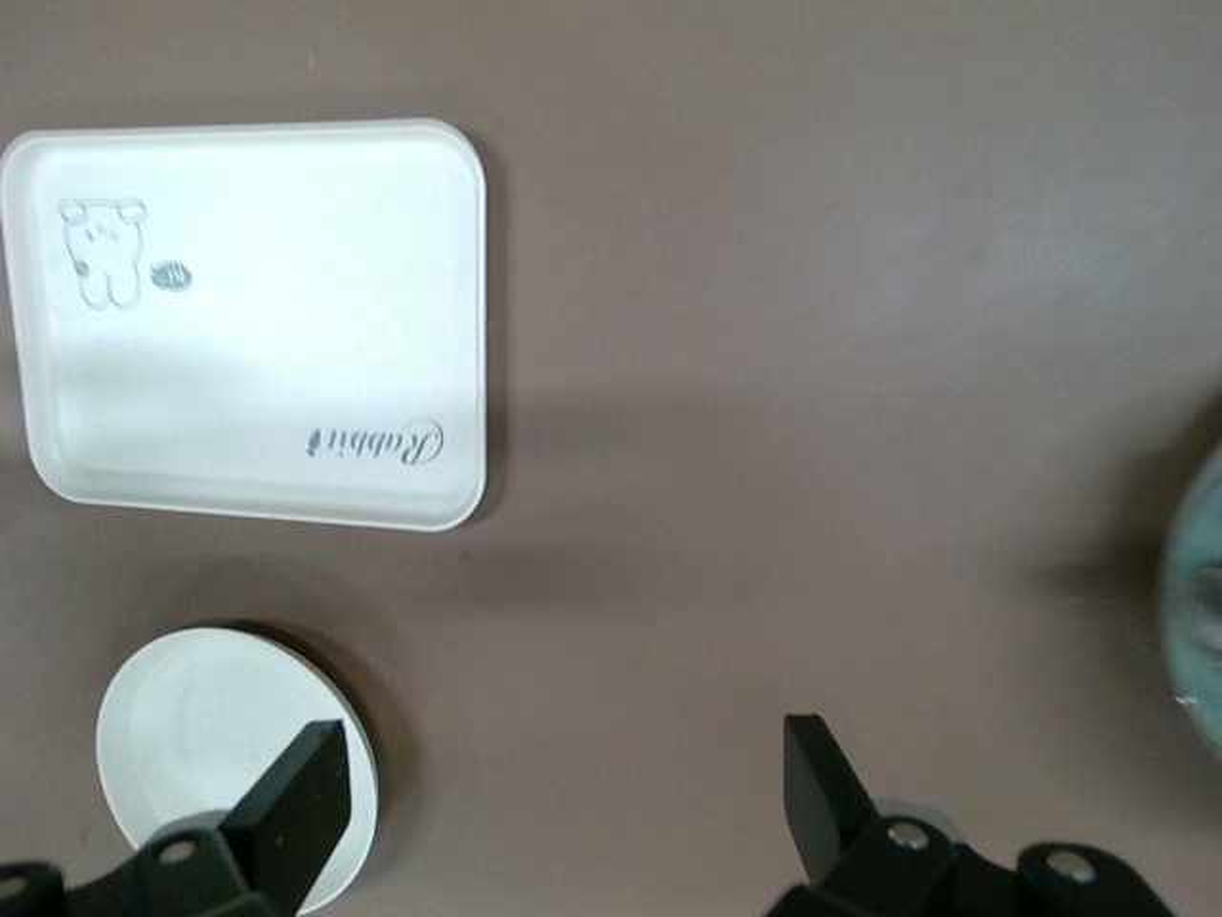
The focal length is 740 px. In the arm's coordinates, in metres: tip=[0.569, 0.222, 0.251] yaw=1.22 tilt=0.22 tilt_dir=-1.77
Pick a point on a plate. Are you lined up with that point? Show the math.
Plate: at (249, 304)
Where the gripper would land: (687, 506)
Error right in the picture ≈ -0.254 m
Error up in the picture ≈ 0.113 m
Picture right, in the arm's axes = (cos(yaw), sin(yaw)) = (cos(1.22), sin(1.22)) = (0.344, 0.939)
Picture up, in the arm's axes = (-sin(yaw), cos(yaw)) = (-0.939, 0.344)
Move = error right * picture right + error up * picture up = -0.254 * (0.344, 0.939) + 0.113 * (-0.939, 0.344) = (-0.193, -0.200) m
New position = tip + move = (0.569, 0.222) + (-0.193, -0.200) = (0.376, 0.022) m
Distance to move = sqrt((-0.193)^2 + (-0.200)^2) = 0.278 m
Lined up (within 0.02 m)? 0.278 >= 0.02, so no
